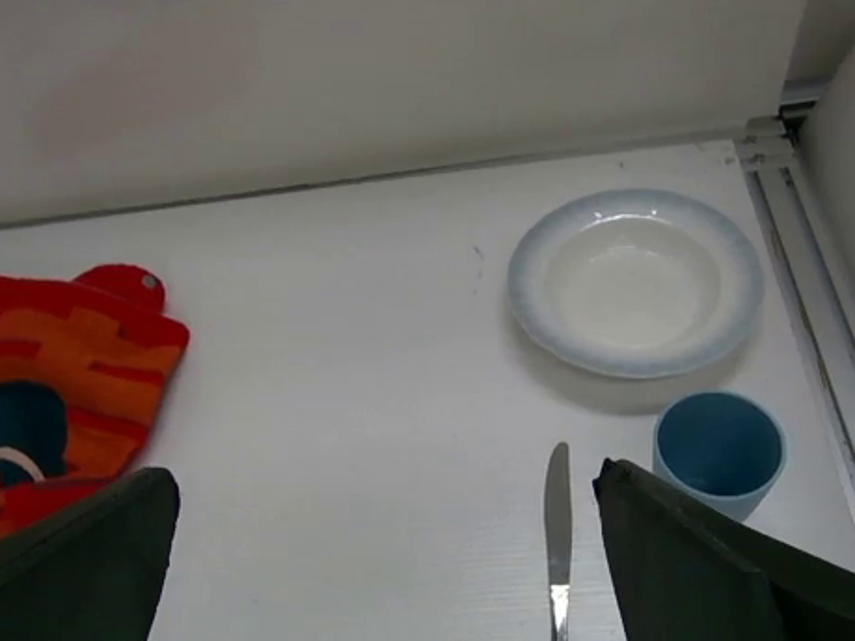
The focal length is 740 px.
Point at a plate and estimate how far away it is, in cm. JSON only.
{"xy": [634, 284], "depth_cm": 65.5}
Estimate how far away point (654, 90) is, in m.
0.72
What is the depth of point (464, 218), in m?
0.74
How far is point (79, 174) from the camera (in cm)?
83.1
